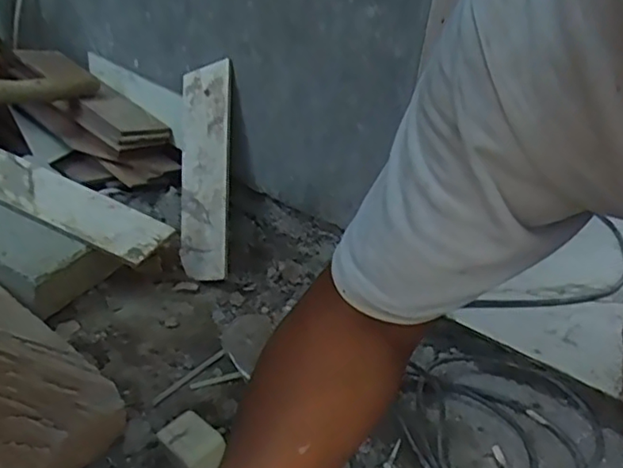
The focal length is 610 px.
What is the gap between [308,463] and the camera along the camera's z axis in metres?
0.369

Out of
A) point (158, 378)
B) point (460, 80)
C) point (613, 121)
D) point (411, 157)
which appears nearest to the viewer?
point (613, 121)

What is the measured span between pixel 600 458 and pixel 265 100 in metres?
0.571

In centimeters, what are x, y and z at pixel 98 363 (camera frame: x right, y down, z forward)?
(-24.3, 14.8, 70.1)

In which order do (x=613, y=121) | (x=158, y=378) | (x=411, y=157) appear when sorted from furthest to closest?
1. (x=158, y=378)
2. (x=411, y=157)
3. (x=613, y=121)

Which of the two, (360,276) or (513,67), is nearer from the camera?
(513,67)

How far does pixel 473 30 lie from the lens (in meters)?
0.269

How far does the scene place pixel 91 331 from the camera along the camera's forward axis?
73.7 cm

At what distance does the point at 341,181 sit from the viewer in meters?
0.787

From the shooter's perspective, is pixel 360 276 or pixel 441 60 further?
pixel 360 276

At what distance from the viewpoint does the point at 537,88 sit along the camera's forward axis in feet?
0.836

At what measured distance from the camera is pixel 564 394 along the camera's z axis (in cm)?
68.3

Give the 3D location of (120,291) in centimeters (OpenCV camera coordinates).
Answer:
(-25.2, 7.6, 81.3)

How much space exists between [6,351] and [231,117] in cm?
41.4

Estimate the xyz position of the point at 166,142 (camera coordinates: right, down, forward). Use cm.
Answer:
(-23.2, -14.6, 98.1)

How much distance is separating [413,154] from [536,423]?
0.460 metres

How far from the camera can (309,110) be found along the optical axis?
78.1 cm

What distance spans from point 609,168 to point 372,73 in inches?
19.54

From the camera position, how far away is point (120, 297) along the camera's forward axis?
0.802 meters

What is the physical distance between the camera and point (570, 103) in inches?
9.86

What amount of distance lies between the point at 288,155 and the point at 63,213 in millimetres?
299

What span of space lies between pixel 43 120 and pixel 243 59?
39.5 centimetres
